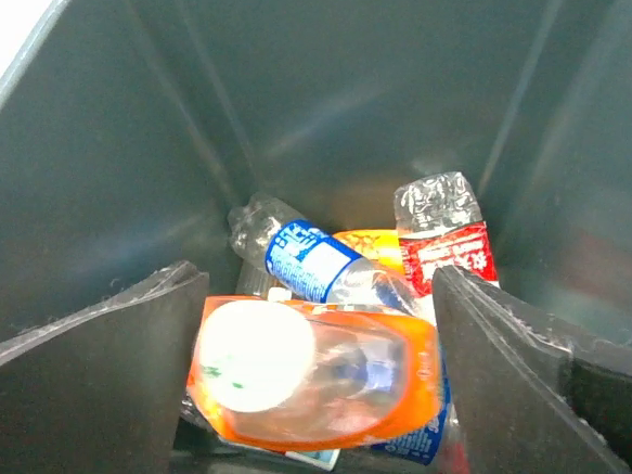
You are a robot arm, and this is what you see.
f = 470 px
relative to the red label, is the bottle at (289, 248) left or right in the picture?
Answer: Left.
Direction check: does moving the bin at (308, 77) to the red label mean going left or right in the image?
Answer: Right.
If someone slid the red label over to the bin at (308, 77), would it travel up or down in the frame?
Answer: Up.
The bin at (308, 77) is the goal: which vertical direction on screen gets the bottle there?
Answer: Up.
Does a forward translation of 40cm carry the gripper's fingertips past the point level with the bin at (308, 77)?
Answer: Yep.
